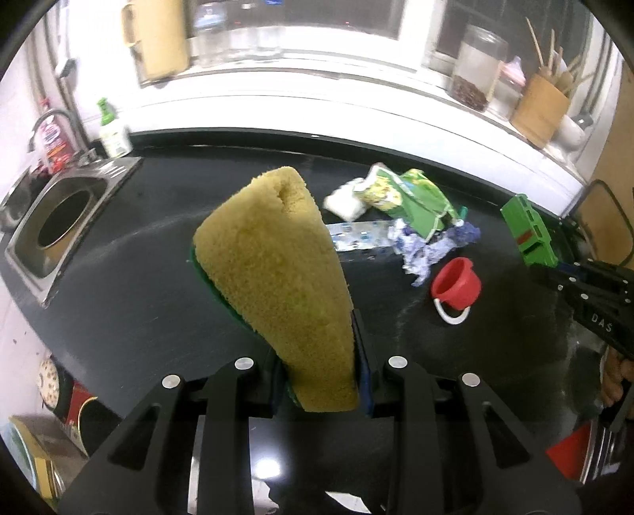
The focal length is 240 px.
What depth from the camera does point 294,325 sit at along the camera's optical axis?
7.1 centimetres

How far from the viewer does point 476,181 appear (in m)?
0.407

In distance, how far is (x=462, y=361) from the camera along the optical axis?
0.249 meters

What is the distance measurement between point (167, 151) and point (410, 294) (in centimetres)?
57.5

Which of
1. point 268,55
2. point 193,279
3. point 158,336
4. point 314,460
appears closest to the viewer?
point 314,460

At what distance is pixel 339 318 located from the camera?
83 mm

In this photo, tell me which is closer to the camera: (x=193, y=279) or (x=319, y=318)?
(x=319, y=318)

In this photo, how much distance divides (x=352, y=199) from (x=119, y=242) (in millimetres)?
385

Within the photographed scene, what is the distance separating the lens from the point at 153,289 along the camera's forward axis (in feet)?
0.881

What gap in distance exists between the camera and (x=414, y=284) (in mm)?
296

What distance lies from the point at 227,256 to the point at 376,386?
2.42 inches

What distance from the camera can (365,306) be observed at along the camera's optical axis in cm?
28.5

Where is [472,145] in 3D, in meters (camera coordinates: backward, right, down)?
(-0.363, 0.297, -0.213)

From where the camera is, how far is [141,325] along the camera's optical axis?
9.45 inches

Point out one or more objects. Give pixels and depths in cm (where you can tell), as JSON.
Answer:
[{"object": "tan jug", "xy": [158, 35]}, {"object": "red cup", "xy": [455, 283], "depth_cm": 24.9}, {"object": "steel sink", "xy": [59, 221]}, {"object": "yellow sponge", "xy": [277, 269], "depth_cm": 6.4}, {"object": "clear plastic strip", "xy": [358, 234]}, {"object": "jar", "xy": [475, 67]}]

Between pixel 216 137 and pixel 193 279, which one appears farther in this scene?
pixel 216 137

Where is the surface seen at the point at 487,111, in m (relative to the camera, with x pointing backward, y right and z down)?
(-0.328, 0.335, -0.288)

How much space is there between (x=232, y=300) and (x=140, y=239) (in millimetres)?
357
